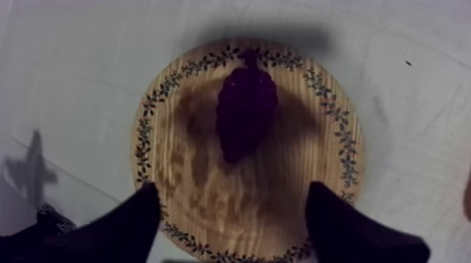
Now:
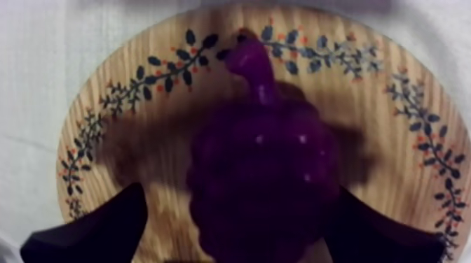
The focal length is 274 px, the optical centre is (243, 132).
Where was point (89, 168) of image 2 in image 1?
[163, 100]
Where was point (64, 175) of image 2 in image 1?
[145, 104]
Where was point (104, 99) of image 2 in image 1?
[184, 67]
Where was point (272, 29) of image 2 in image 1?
[260, 48]
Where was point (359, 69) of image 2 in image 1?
[292, 66]
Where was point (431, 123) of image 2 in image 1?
[327, 93]
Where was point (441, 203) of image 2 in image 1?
[340, 139]
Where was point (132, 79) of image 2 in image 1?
[200, 60]
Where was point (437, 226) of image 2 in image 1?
[339, 154]
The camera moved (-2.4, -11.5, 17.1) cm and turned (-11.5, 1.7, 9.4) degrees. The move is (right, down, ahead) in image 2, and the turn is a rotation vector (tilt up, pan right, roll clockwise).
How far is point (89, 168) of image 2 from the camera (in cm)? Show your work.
Same point in image 1: (163, 100)
Lens distortion: too large to triangulate
Depth by eye ≈ 15.8 cm
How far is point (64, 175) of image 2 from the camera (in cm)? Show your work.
Same point in image 1: (145, 104)
Lens distortion: too large to triangulate
Depth by eye ≈ 16.3 cm
